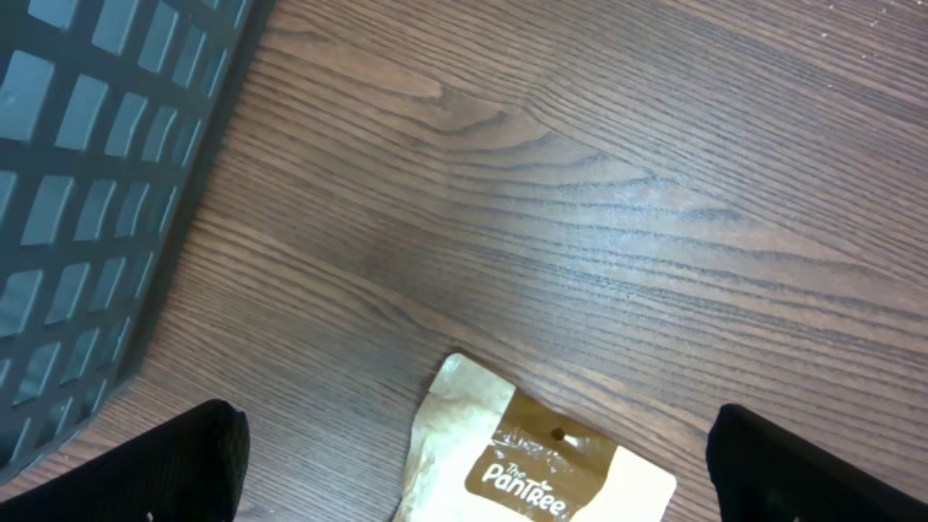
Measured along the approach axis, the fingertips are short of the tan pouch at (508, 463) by 12 cm.
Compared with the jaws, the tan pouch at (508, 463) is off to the right.
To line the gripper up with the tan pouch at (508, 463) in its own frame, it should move 2 cm right and 15 cm down.
